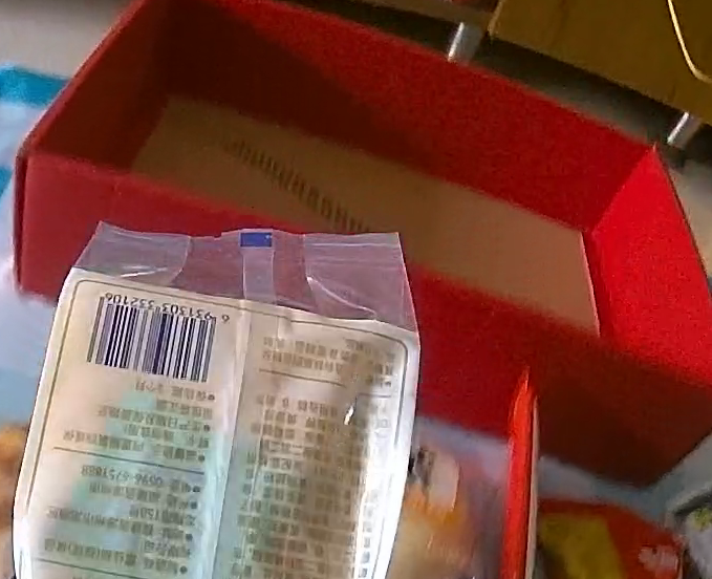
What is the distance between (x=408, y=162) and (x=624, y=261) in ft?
0.428

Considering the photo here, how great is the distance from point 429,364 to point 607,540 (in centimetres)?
10.0

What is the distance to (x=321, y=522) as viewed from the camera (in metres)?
0.124

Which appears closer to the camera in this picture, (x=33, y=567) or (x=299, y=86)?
(x=33, y=567)

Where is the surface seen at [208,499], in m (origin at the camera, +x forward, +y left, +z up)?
(0.120, 0.023, -0.034)

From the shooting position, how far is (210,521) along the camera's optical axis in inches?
4.70

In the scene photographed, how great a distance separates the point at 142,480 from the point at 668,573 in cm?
24.3

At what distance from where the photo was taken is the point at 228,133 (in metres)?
0.404

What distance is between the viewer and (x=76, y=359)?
0.405 feet

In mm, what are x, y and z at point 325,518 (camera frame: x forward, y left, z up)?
(125, 4, -37)

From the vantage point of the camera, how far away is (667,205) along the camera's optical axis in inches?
15.15

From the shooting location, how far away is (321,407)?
0.428ft

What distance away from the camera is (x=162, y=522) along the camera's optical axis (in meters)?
0.117

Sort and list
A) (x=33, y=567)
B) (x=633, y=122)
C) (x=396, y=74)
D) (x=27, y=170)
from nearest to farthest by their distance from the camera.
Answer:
(x=33, y=567) → (x=27, y=170) → (x=396, y=74) → (x=633, y=122)

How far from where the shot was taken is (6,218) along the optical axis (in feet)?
1.035

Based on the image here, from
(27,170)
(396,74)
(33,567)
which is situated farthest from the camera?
(396,74)

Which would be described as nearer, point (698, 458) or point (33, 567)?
point (33, 567)

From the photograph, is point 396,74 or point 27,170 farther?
point 396,74

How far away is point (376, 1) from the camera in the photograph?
3.041 feet

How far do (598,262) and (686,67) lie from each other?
2.113 ft

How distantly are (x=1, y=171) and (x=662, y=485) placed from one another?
339 millimetres

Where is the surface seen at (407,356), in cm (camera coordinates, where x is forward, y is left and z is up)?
(13.7, -0.9, -1.1)

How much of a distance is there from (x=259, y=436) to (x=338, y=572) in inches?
1.02
